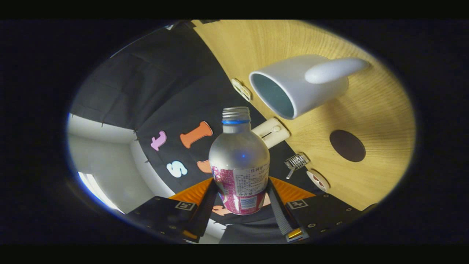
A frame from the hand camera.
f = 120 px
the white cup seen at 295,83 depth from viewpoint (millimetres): 82
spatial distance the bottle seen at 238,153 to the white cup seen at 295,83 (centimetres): 8
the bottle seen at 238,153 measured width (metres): 0.06
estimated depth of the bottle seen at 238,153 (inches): 4
